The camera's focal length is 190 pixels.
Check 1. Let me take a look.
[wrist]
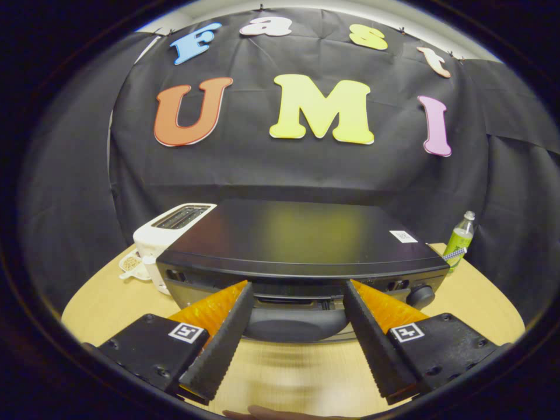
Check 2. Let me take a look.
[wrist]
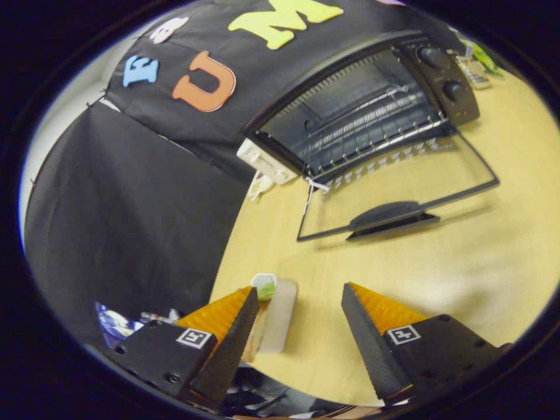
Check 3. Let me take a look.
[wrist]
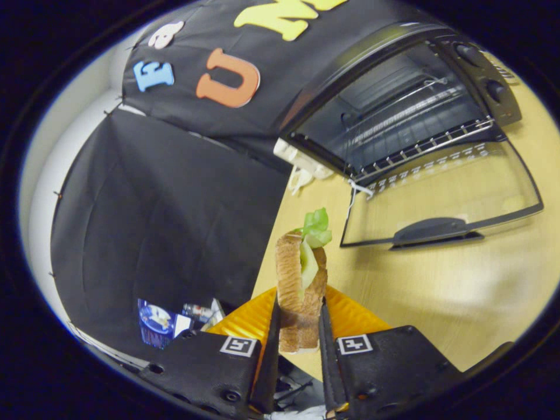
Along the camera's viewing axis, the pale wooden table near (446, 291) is 128 millimetres out.
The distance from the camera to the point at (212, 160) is 953 millimetres.
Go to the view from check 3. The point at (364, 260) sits 276 millimetres from the camera.
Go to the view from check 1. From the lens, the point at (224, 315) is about 94 millimetres away.
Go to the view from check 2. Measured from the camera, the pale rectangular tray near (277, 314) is 224 millimetres away.
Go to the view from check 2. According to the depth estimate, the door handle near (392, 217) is 189 millimetres from the camera.
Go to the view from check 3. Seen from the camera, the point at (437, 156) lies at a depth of 206 millimetres.
